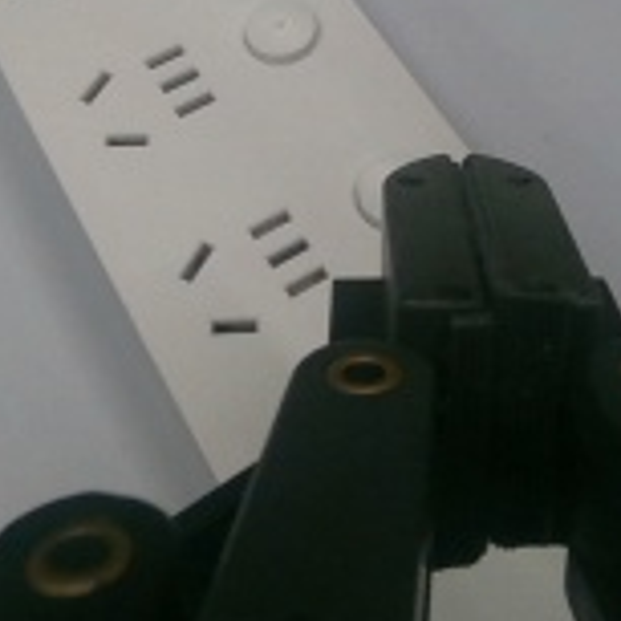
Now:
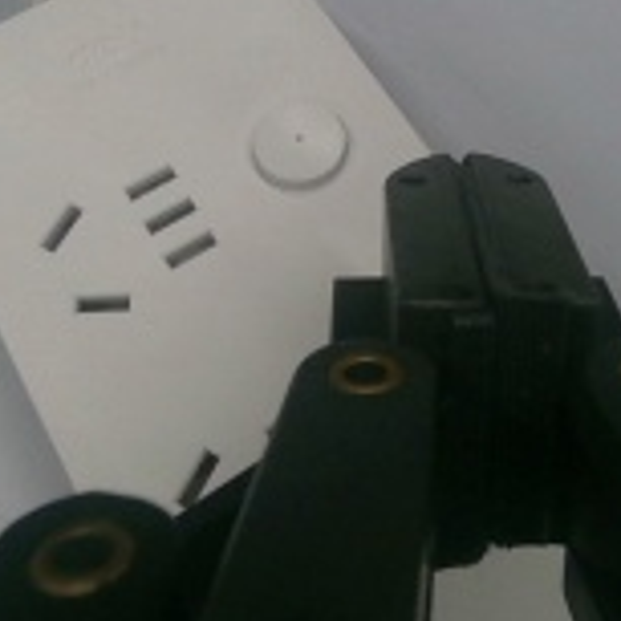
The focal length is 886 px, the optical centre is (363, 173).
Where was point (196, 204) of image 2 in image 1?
out of view
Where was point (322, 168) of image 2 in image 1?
out of view
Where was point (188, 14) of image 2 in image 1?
out of view
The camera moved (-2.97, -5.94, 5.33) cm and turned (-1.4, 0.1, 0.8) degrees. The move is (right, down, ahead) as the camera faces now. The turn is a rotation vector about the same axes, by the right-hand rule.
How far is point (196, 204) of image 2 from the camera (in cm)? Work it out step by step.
In image 1: out of view, so can't triangulate
Estimated depth ≈ 13.0 cm
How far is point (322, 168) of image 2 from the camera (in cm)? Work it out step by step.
In image 1: out of view, so can't triangulate
Estimated depth ≈ 13.2 cm
